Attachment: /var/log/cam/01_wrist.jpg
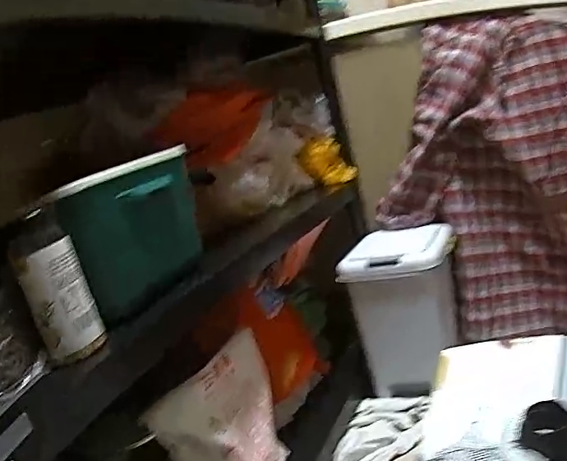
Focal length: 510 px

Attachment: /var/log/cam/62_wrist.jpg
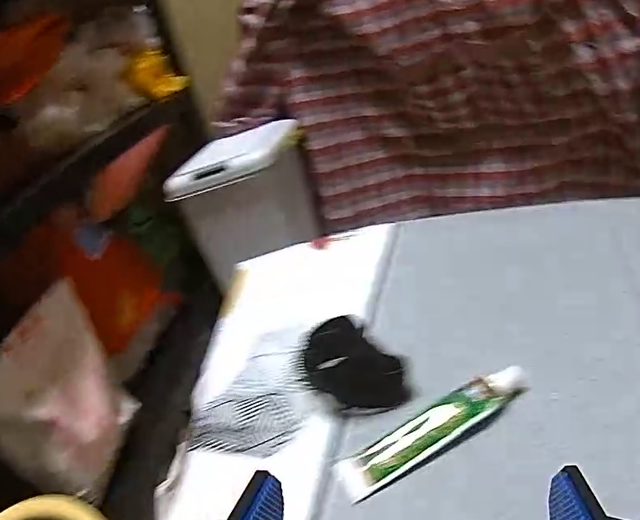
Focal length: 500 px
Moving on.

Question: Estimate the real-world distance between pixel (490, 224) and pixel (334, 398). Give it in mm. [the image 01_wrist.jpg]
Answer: My estimate is 496 mm.

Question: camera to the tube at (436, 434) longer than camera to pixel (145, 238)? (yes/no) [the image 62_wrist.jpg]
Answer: No.

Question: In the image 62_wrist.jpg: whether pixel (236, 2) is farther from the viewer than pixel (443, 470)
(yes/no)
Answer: Yes.

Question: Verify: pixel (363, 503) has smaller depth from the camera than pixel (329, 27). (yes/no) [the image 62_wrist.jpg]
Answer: Yes.

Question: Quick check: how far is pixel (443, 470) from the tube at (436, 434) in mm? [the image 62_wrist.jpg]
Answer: 22 mm or so.

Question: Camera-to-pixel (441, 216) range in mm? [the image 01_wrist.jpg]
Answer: Around 1048 mm.

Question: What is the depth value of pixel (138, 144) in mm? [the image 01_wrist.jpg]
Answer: Pixel (138, 144) sits about 762 mm away.

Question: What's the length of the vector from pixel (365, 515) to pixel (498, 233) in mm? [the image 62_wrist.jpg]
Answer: Estimated: 276 mm.

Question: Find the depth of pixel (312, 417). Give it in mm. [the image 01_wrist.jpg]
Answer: Roughly 902 mm.

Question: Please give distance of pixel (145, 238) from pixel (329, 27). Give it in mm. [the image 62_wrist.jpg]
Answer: I'd say 510 mm.

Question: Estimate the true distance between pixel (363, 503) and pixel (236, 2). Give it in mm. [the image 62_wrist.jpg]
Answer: ~900 mm

